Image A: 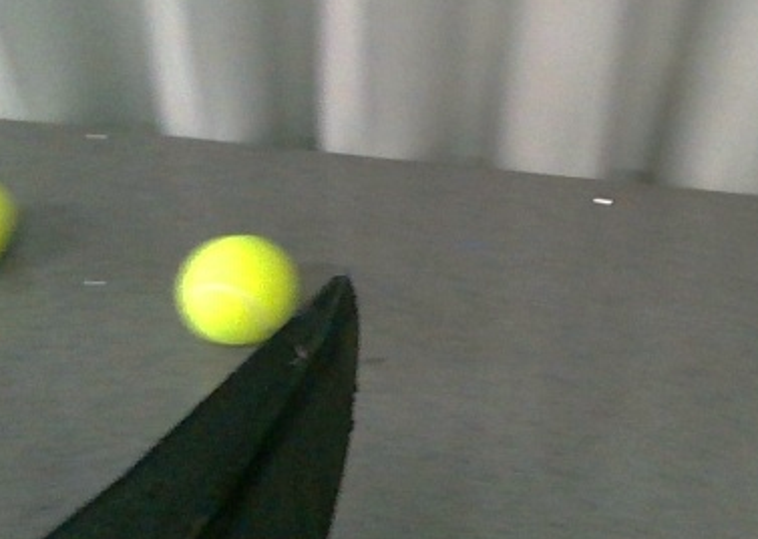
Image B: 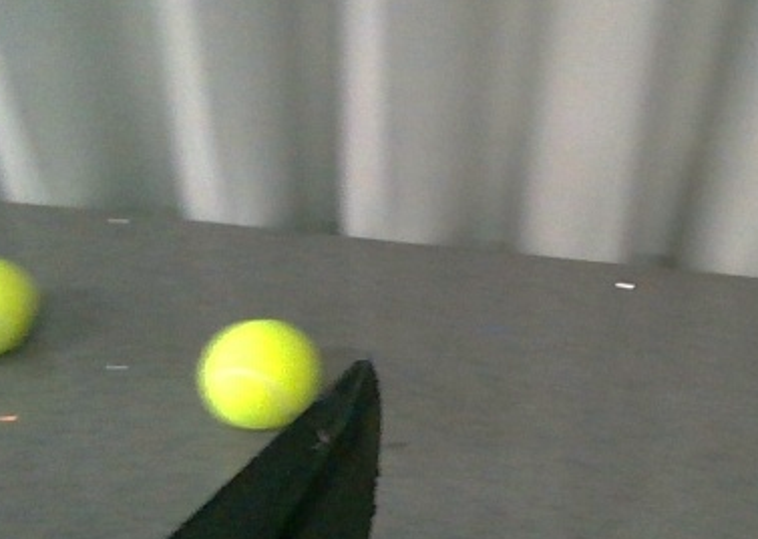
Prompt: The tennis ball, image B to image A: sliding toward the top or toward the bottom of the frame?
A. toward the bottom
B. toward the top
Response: B

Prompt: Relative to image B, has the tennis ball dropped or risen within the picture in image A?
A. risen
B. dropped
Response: A

